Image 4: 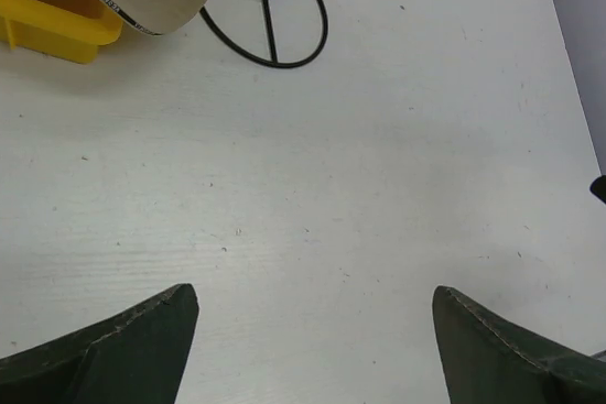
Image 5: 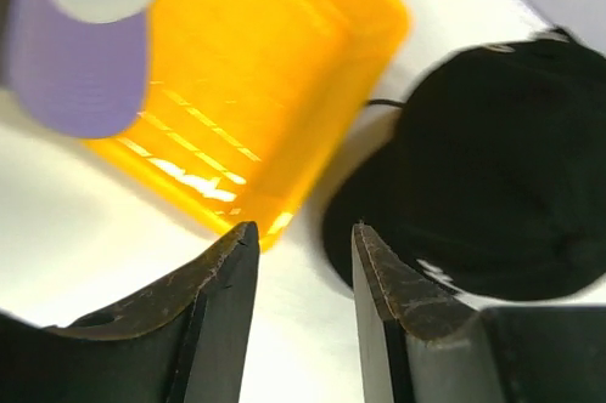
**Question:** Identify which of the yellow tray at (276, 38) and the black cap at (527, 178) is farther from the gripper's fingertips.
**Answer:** yellow tray

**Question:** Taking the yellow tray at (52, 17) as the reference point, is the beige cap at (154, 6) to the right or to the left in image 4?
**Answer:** right

